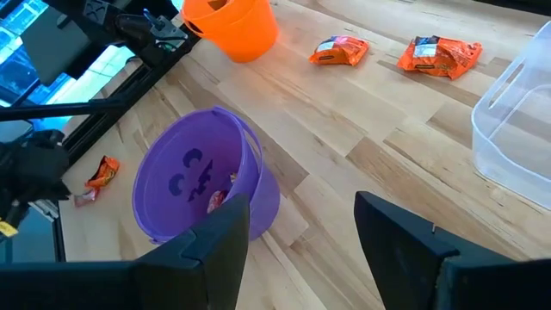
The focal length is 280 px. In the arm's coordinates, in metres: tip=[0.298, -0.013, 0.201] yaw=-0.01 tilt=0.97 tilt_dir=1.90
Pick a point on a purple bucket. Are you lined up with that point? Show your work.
Purple bucket: at (203, 185)
Going straight down, the gripper lands at: (388, 273)
Gap right in the picture ≈ -0.220 m
Gap up in the picture ≈ 0.124 m
Picture right, in the arm's axes = (cos(yaw), sin(yaw)) = (cos(-0.01), sin(-0.01)) = (1.000, -0.010)
Picture up, in the arm's axes = (-sin(yaw), cos(yaw)) = (0.010, 1.000)
Move = gap right * picture right + gap up * picture up = -0.220 * (1.000, -0.010) + 0.124 * (0.010, 1.000) = (-0.219, 0.126) m
Target = tip + move = (0.298, -0.013) + (-0.219, 0.126) = (0.079, 0.113) m
Distance to move = sqrt((-0.219)^2 + 0.126^2) = 0.253 m
Lined up (within 0.02 m)? 0.253 >= 0.02, so no
